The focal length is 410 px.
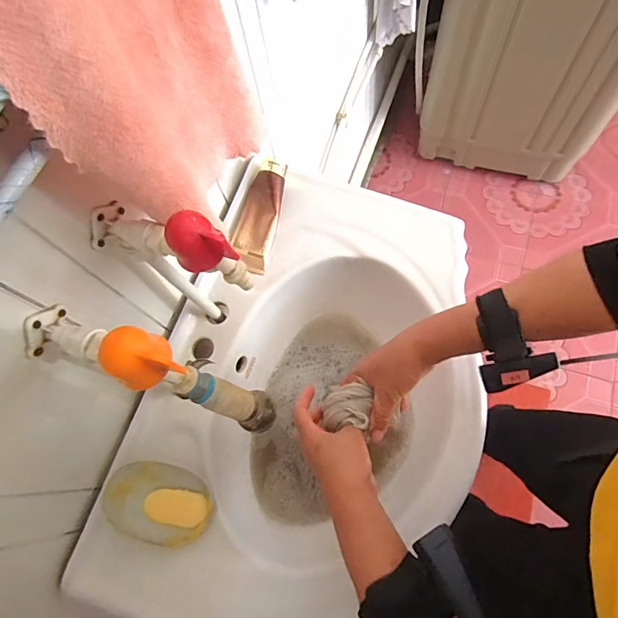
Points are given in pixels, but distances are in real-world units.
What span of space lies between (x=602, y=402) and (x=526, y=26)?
3.492 ft

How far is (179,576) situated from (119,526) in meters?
0.087

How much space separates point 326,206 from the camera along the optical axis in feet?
1.956

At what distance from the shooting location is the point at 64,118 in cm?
23.8

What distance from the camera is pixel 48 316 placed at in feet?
1.130

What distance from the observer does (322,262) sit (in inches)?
22.61

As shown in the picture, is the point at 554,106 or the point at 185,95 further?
the point at 554,106

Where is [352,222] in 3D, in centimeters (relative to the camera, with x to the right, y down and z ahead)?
(6.2, -12.3, 59.1)

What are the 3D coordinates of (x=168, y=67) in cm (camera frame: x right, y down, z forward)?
(-10.7, -18.5, 31.7)

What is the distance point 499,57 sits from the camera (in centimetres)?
117.5

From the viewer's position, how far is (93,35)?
0.225 metres

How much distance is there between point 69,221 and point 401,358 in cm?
32.8

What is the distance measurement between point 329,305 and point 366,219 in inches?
5.44

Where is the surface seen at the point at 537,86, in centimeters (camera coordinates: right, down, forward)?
(66.5, -64.7, 120.7)

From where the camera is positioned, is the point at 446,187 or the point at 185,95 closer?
the point at 185,95

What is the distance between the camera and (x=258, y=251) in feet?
1.871

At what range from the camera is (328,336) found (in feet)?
2.112

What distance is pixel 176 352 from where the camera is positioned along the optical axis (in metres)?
0.537

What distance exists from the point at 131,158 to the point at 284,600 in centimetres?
47.2

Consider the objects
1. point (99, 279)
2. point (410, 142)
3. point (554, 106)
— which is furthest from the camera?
point (410, 142)

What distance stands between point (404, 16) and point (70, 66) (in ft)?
3.541

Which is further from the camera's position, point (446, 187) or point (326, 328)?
point (446, 187)

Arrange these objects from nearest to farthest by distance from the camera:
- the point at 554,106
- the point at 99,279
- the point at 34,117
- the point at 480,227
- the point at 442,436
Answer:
the point at 34,117
the point at 99,279
the point at 442,436
the point at 554,106
the point at 480,227
